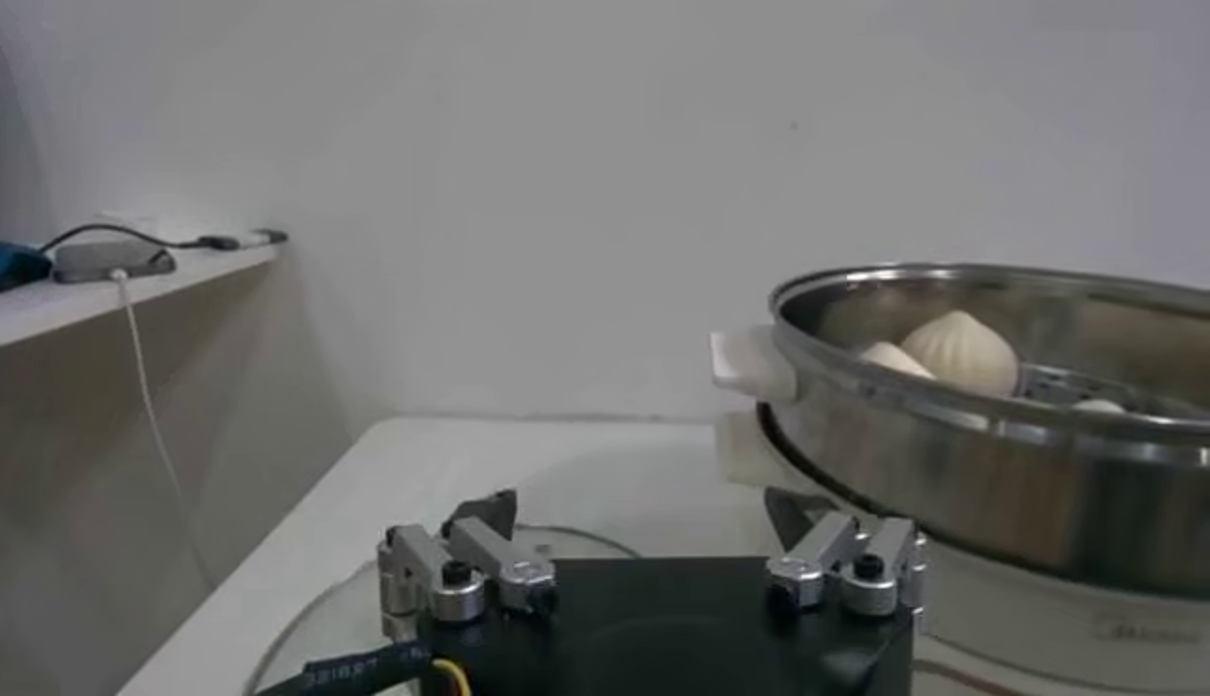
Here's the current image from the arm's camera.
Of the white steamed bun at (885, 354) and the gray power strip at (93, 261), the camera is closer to the white steamed bun.
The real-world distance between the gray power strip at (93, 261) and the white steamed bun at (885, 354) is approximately 61.5 cm.
